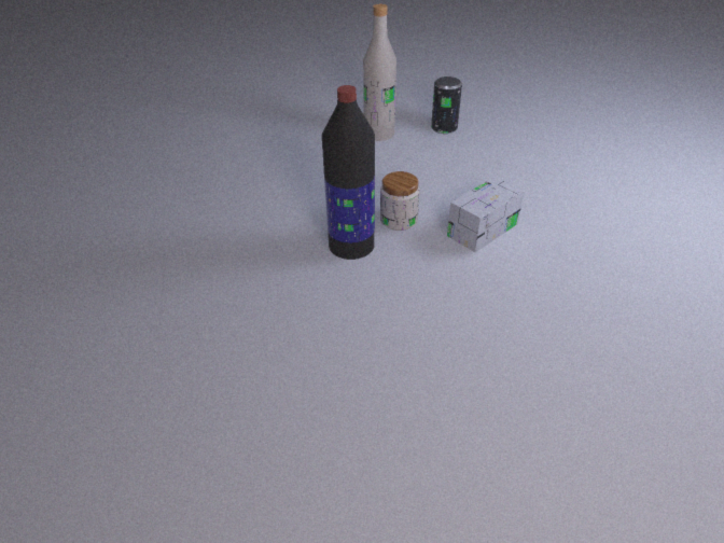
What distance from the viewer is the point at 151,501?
0.730 meters

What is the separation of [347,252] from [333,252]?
3.3 centimetres

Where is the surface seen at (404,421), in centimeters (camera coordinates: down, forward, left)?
(20.9, 81.4, -5.9)

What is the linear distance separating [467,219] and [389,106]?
44.1cm

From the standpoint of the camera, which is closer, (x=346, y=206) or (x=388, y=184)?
(x=346, y=206)

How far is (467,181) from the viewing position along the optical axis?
4.195 ft

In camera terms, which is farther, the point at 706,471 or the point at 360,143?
the point at 360,143

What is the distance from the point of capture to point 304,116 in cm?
152.6

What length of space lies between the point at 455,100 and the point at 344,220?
1.778 ft

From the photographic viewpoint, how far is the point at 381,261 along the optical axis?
1078mm

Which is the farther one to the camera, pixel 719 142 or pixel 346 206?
pixel 719 142

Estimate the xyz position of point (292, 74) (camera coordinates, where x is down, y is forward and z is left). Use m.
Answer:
(-0.587, 1.736, 0.207)

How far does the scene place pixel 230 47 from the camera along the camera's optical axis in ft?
6.274

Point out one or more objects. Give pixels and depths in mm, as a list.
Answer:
- jar [400,200]: 1095 mm
- bottle [349,178]: 967 mm
- box [484,213]: 1050 mm
- can [446,105]: 1389 mm

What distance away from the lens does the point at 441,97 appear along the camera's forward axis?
1382 millimetres

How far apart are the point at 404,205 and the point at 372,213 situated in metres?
0.088

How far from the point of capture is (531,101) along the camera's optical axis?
61.87 inches

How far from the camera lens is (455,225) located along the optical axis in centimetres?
109.9
